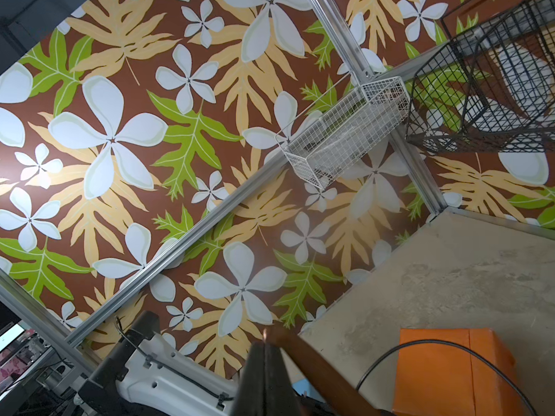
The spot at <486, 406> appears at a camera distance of 34 cm.
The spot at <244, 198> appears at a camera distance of 68 cm.
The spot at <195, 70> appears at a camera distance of 62 cm.
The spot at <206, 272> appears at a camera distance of 72 cm.
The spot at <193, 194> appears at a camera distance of 67 cm.
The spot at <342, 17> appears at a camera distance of 64 cm.
